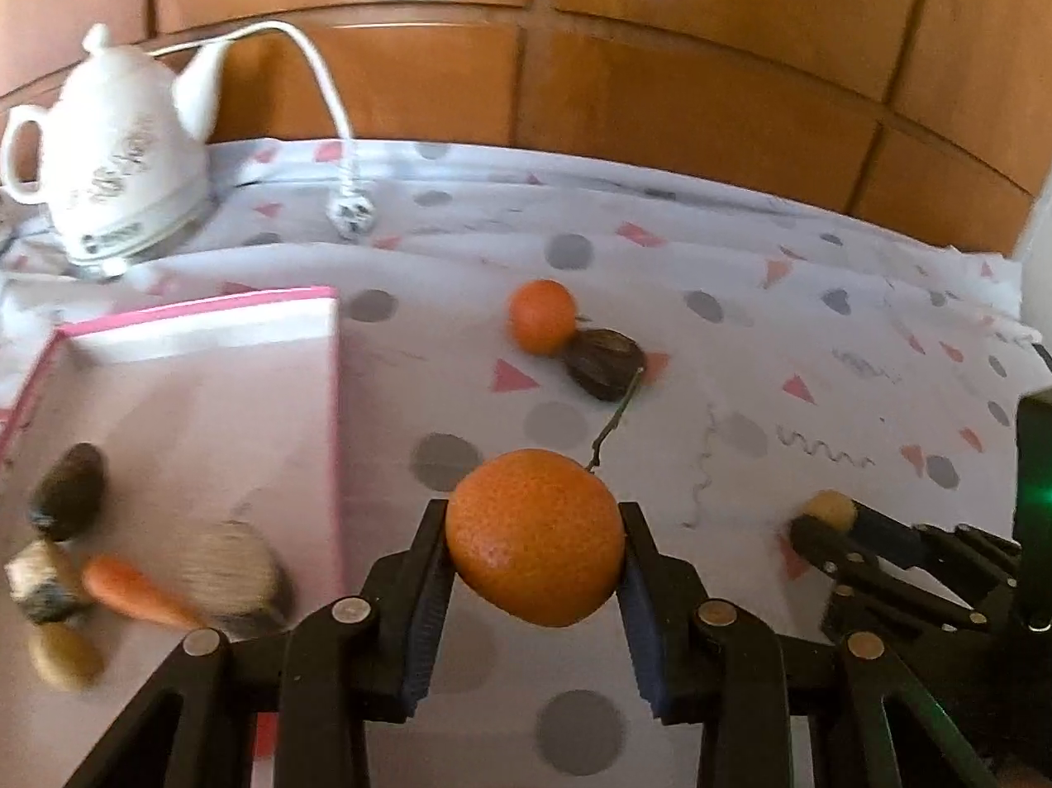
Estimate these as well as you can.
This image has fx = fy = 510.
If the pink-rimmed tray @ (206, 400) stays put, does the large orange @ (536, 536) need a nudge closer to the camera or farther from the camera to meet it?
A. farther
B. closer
A. farther
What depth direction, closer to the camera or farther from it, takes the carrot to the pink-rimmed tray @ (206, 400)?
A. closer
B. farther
B. farther
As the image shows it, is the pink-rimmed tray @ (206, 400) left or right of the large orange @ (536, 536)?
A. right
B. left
B. left
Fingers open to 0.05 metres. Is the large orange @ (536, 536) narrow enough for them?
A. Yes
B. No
A. Yes
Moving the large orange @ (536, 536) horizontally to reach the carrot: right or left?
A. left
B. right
A. left
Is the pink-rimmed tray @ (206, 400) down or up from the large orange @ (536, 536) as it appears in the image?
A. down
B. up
B. up
